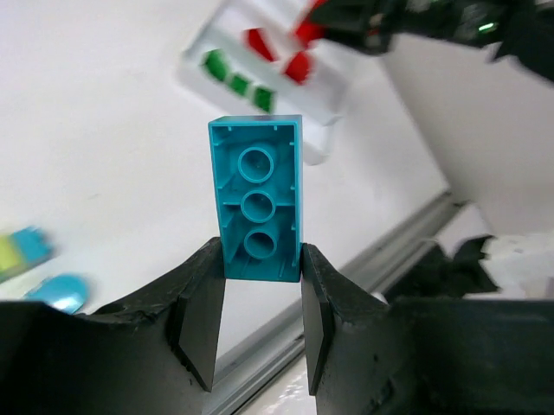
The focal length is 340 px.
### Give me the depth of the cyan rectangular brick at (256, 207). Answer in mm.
approx. 132 millimetres

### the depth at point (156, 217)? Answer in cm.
approx. 41.9 centimetres

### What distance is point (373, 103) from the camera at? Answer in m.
approx. 0.713 metres

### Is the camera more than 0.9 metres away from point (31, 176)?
no

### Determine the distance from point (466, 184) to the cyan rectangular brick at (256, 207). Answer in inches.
approx. 30.9 inches

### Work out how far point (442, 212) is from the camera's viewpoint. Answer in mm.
approx. 751 millimetres

